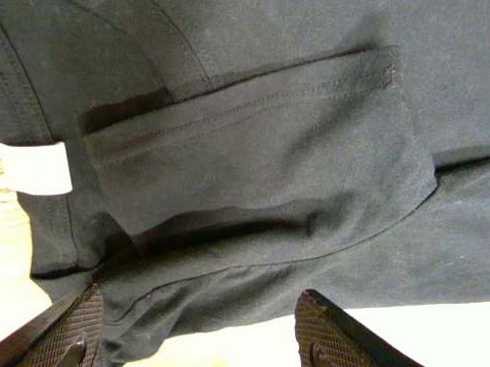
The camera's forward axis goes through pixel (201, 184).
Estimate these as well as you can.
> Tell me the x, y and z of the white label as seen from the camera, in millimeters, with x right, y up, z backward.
-89, 5, -180
